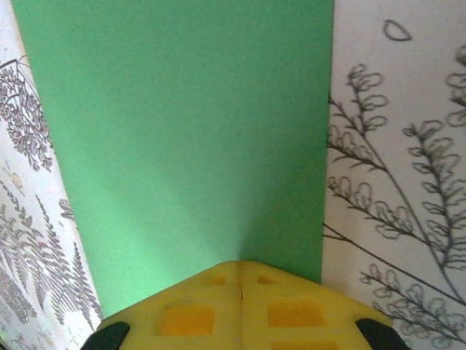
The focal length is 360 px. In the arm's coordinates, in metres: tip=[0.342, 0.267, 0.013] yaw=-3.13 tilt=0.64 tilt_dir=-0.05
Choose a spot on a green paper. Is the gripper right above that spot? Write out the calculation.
Green paper: at (177, 34)
Where the gripper would land: (244, 277)
Error right in the picture ≈ -0.014 m
Error up in the picture ≈ 0.060 m
Picture right, in the arm's axes = (cos(yaw), sin(yaw)) = (cos(-3.13), sin(-3.13)) = (-1.000, -0.012)
Picture up, in the arm's axes = (-sin(yaw), cos(yaw)) = (0.012, -1.000)
Move = error right × picture right + error up × picture up = -0.014 × (-1.000, -0.012) + 0.060 × (0.012, -1.000) = (0.015, -0.060) m
New position = tip + move = (0.342, 0.267) + (0.015, -0.060) = (0.357, 0.207) m
Distance to move = √(0.015² + (-0.060)²) = 0.062 m
Lined up (within 0.02 m)? 0.062 ≥ 0.02, so no
